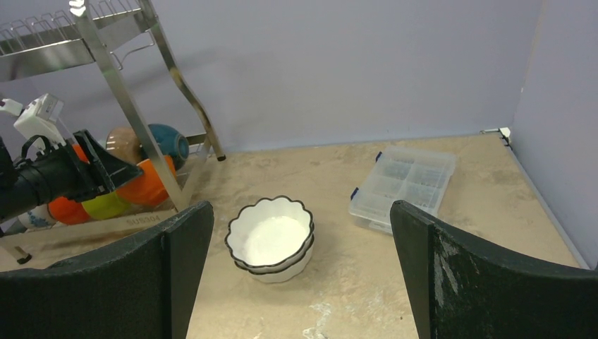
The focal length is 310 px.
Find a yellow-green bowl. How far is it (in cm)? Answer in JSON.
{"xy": [106, 206], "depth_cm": 57.9}
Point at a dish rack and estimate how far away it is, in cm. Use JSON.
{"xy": [84, 38], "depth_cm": 38.3}
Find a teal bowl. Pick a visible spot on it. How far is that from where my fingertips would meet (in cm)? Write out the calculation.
Where the fingertips would meet: at (301, 206), depth ≈ 15.0 cm
Teal bowl: at (173, 144), depth ≈ 66.2 cm
Ahead = object depth - fingertip depth = 66.2 - 15.0 = 51.2 cm
Right of the fingertips ≈ -28.4 cm
Down from the fingertips ≈ -8.1 cm
Straight-line distance = √(ahead² + right² + down²) = √(51.2² + (-28.4)² + (-8.1)²) = 59.1 cm
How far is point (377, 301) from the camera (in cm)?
42.5
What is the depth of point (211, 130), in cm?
74.6
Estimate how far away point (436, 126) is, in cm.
71.8
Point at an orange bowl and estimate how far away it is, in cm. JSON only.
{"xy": [144, 191], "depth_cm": 56.3}
